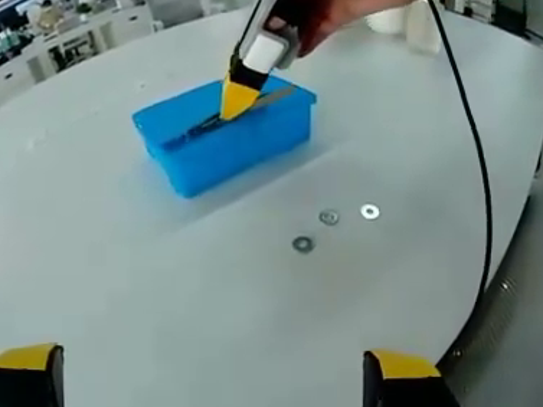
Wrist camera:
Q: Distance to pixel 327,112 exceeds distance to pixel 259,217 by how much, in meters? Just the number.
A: 0.119
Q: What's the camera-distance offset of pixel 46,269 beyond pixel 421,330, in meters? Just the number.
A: 0.045
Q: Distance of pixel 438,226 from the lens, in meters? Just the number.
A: 0.234
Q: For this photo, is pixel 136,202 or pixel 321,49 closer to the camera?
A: pixel 136,202
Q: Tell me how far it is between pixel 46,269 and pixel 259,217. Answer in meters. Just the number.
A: 0.203
